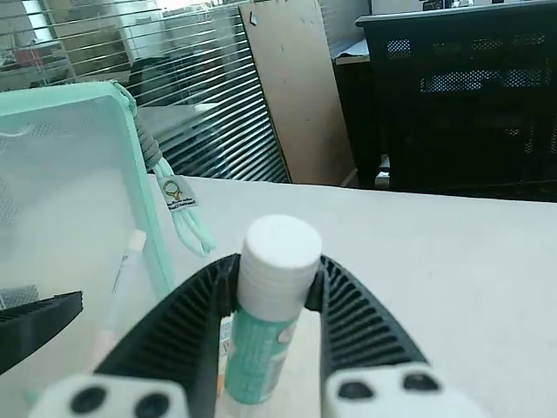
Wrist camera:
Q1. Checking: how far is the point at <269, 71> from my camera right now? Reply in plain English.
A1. It's roughly 114.4 centimetres from the lens.

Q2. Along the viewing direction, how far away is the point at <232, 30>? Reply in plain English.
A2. 120.7 centimetres, roughly.

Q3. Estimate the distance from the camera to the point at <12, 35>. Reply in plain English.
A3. 73.1 centimetres from the camera.

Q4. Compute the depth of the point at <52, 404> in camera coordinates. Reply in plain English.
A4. Looks like 6.9 centimetres.

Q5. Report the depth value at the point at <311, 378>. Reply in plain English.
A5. Around 28.5 centimetres.

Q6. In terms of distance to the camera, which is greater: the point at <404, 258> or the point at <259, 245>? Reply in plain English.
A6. The point at <404, 258>, by depth.

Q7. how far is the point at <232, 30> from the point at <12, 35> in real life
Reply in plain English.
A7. My estimate is 63.1 centimetres.

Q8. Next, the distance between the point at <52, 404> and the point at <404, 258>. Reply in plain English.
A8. Just about 37.4 centimetres.

